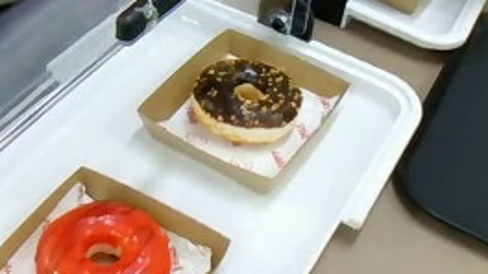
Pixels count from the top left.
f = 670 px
Excluding the object nearer the right edge of the view, which one remains, the chocolate-iced donut located at <243, 99> or the red-iced donut located at <104, 256>?
(A) the chocolate-iced donut (B) the red-iced donut
-> (B) the red-iced donut
Suppose the robot picks up the red-iced donut located at <104, 256>, then the chocolate-iced donut located at <243, 99>. Which way does its hand move between the picks, left or right?
(A) left (B) right
-> (B) right
